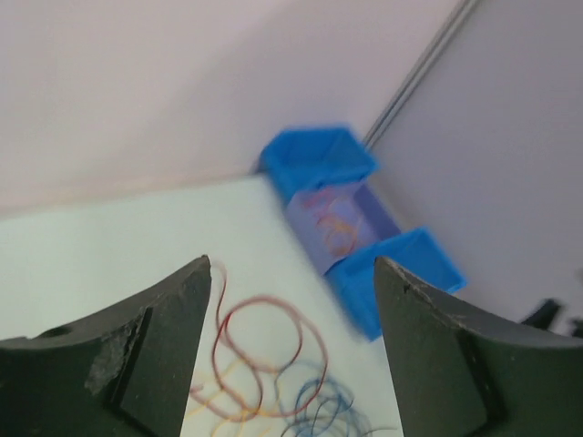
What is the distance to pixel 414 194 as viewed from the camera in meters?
0.958

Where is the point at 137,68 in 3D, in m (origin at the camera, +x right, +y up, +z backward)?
(-0.227, 0.220, -0.509)

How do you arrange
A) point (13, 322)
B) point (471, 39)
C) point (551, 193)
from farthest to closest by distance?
point (471, 39) → point (551, 193) → point (13, 322)

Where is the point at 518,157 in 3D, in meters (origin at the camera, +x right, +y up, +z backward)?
(0.477, 0.135, -0.751)

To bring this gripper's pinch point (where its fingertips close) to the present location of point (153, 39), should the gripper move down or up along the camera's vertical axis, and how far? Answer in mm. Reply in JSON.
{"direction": "up", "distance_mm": 270}

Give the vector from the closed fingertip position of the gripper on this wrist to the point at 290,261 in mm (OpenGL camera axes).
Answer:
(-7, -64, -572)

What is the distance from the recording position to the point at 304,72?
692 millimetres

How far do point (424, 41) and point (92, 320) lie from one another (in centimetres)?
91.5

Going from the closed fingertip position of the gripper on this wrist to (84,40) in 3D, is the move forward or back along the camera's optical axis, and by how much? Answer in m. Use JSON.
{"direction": "forward", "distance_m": 0.295}

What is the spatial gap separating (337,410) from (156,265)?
1.265 feet

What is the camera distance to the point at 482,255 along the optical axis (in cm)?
84.9

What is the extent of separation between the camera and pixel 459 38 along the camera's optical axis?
31.21 inches

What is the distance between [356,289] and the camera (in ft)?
2.443

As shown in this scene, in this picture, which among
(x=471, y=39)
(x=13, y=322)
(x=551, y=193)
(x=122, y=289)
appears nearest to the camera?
(x=13, y=322)

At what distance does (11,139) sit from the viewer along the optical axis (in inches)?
19.57

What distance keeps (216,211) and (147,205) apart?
0.432ft

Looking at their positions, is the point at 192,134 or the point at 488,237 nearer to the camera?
the point at 192,134

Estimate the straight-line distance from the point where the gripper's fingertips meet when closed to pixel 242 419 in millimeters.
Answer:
463

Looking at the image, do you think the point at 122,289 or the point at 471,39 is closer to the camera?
the point at 122,289

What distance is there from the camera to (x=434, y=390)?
87 millimetres

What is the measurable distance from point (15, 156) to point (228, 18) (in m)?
0.373

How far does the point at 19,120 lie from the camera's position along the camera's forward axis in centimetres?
48.3

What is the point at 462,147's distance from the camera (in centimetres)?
83.8

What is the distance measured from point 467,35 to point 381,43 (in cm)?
20.9

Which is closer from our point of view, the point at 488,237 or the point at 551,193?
the point at 551,193

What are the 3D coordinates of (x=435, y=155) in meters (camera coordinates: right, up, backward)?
(0.355, 0.167, -0.892)

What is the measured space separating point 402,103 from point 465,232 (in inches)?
14.45
